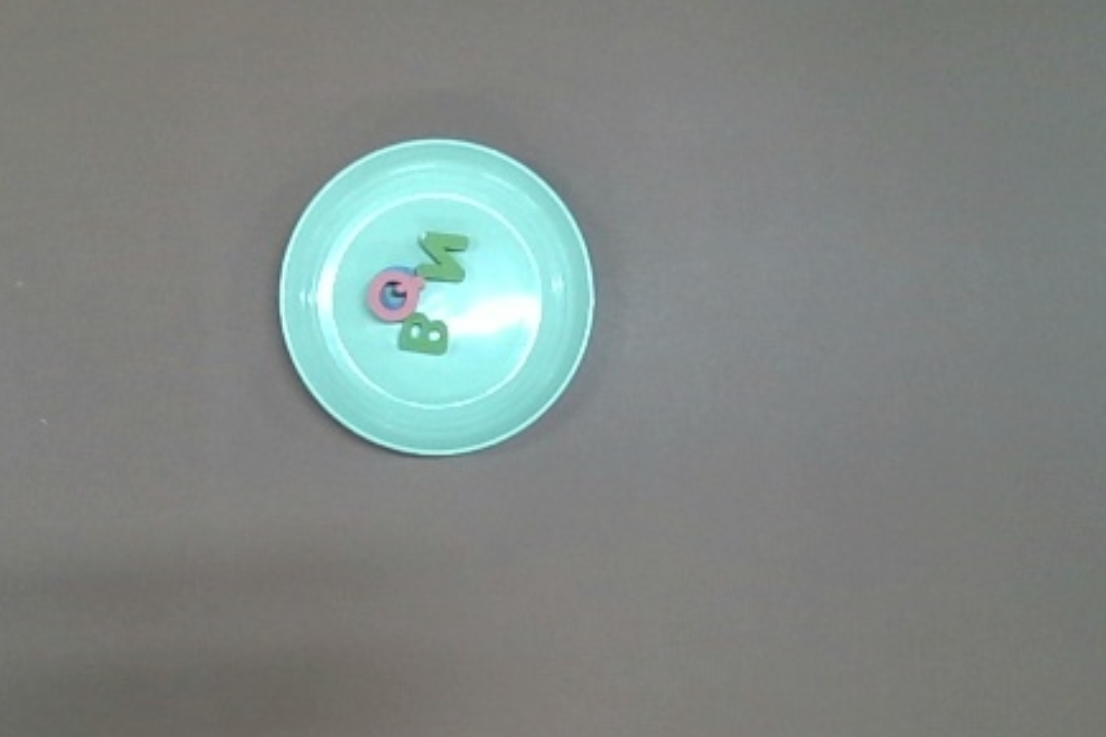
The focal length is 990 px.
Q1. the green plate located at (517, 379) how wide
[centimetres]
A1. 19.9 centimetres.

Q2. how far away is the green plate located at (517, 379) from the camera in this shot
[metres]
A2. 0.636 metres.

